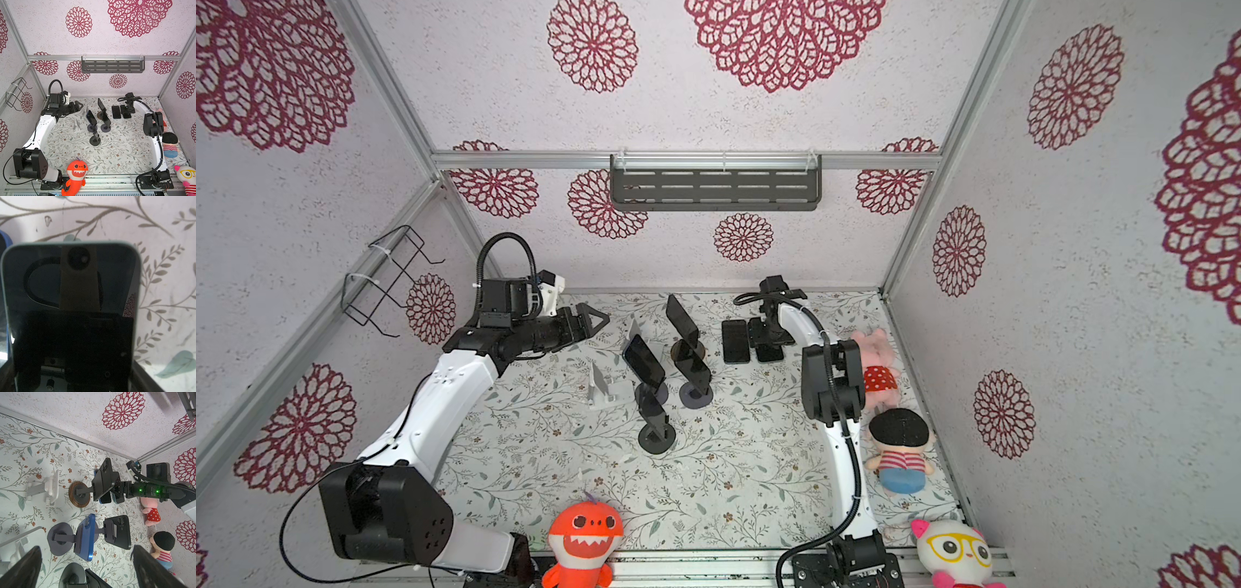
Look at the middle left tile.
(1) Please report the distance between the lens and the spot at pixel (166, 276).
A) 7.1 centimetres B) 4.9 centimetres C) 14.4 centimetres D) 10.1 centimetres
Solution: D)
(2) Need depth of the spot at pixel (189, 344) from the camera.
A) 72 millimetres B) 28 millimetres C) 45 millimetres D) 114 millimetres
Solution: D)
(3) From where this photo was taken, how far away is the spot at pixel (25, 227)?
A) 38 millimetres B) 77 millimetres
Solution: B)
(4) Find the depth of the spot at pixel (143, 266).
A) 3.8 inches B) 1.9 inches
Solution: A)
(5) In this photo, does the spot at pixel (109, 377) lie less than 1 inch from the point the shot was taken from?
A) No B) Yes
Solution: A)
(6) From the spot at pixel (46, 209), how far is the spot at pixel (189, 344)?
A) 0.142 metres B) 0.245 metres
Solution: A)
